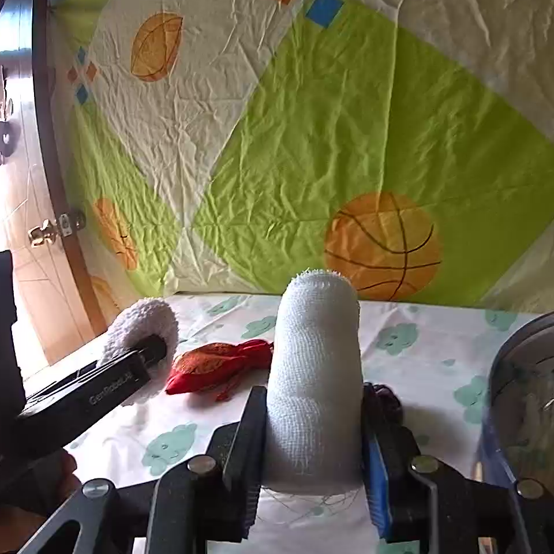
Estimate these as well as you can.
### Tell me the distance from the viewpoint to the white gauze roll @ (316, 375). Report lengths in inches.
About 4.2 in

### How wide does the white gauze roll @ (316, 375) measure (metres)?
About 0.030 m

